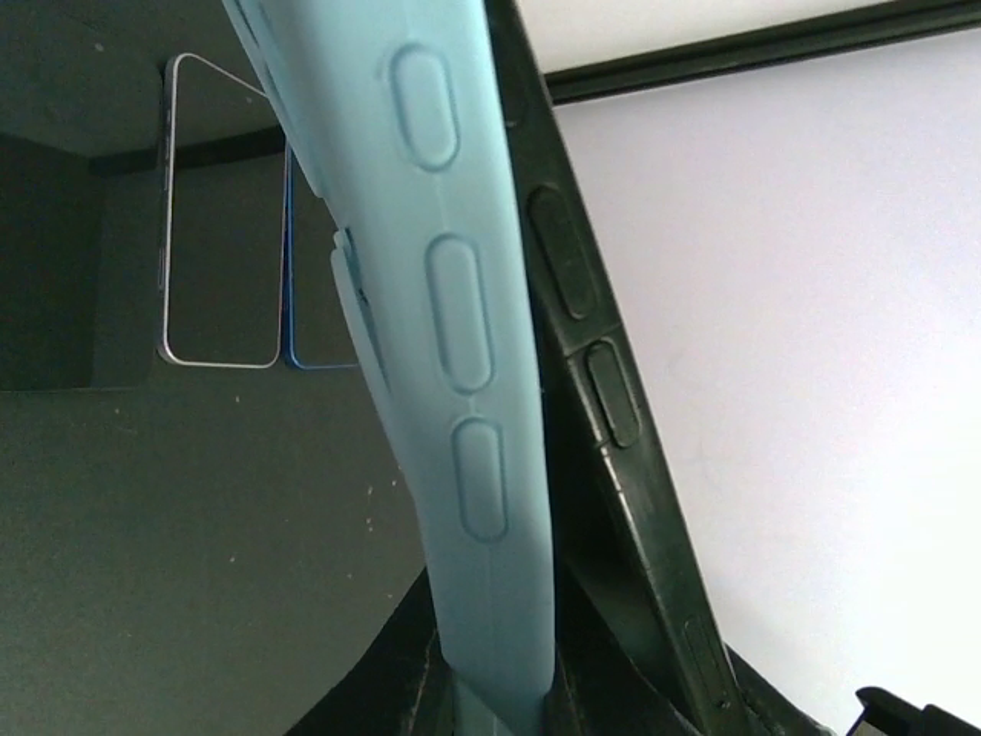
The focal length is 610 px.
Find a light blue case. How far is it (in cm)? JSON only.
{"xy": [379, 85], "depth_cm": 4.6}
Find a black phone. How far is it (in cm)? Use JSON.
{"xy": [226, 144], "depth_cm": 30.1}
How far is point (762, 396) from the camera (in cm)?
61.8
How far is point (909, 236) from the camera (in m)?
0.570
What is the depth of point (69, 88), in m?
0.233
